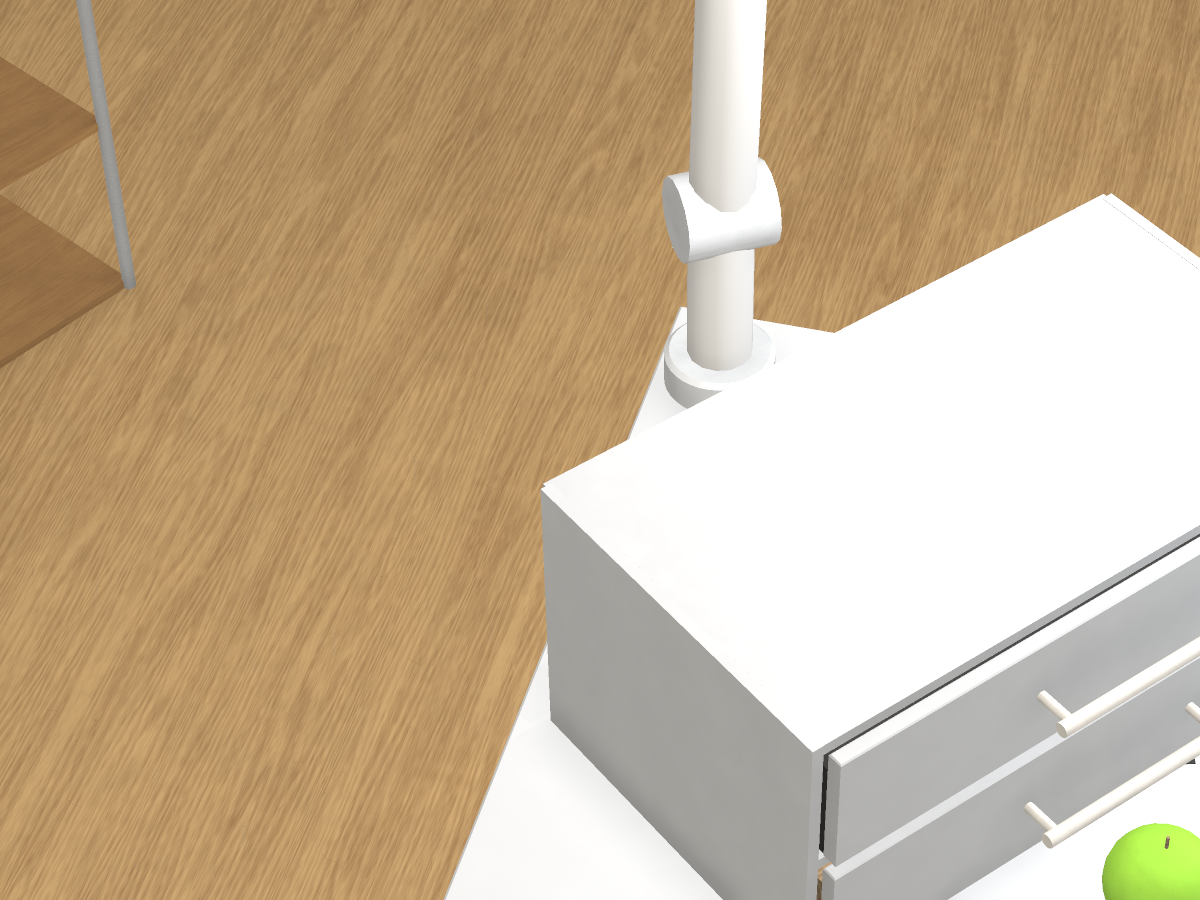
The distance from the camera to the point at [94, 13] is 4.17 metres.
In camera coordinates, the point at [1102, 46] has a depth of 4.07 metres.
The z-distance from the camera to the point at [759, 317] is 3.70 metres.
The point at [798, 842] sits 1.97 metres from the camera.
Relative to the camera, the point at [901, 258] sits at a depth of 3.77 metres.
